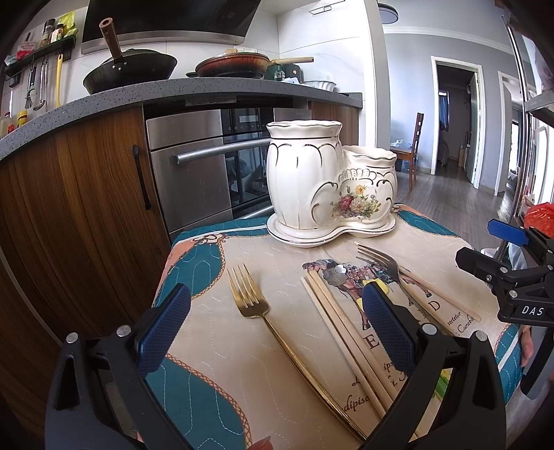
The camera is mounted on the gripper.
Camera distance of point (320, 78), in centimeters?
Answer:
around 104.0 centimeters
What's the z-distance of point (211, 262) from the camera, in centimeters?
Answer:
around 24.7 centimeters
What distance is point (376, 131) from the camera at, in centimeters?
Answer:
around 96.5 centimeters
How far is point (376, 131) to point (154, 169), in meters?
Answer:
around 1.056 meters
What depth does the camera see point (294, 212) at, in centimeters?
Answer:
around 23.8 centimeters
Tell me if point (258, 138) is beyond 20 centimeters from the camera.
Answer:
yes
